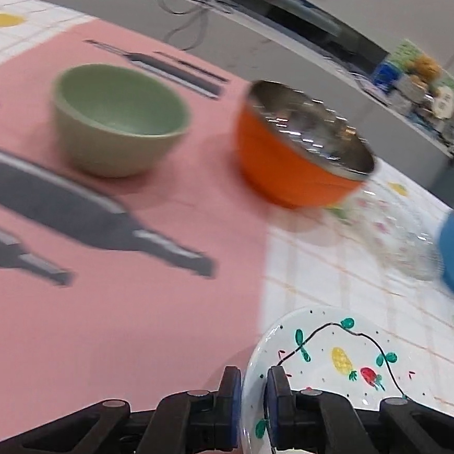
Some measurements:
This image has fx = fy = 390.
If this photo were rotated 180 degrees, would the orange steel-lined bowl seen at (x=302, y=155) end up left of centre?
yes
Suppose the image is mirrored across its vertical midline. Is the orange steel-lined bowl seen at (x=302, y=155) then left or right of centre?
left
